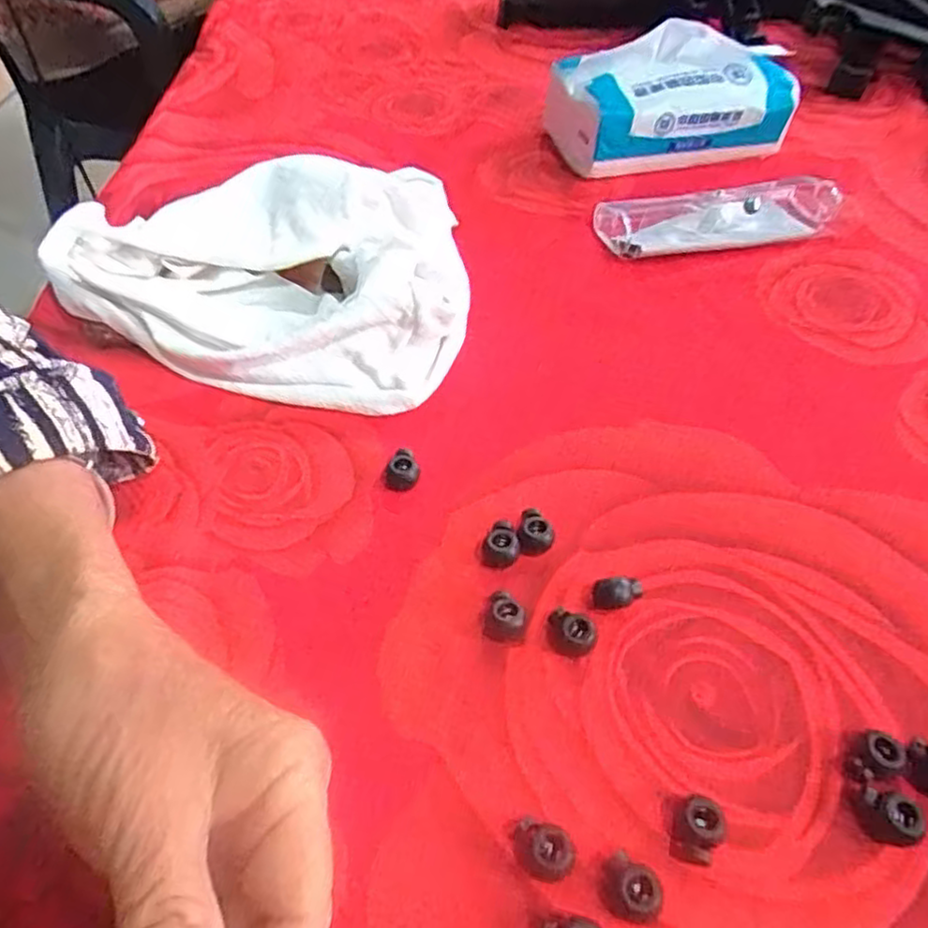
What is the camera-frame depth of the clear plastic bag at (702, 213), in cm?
44.7
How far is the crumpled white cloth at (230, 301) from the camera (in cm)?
37.5
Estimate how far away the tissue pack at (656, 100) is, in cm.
50.4
